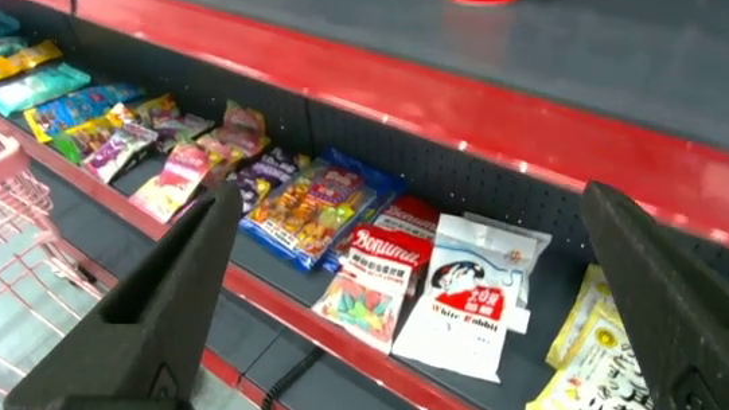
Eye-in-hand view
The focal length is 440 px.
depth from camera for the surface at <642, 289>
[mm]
About 95 mm.
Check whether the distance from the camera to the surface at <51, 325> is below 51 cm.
No.
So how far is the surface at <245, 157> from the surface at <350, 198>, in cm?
About 26.4 cm.
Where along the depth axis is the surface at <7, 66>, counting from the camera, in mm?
About 1240 mm.
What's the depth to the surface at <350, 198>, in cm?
About 75.3 cm.
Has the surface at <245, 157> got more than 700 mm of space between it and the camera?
Yes.
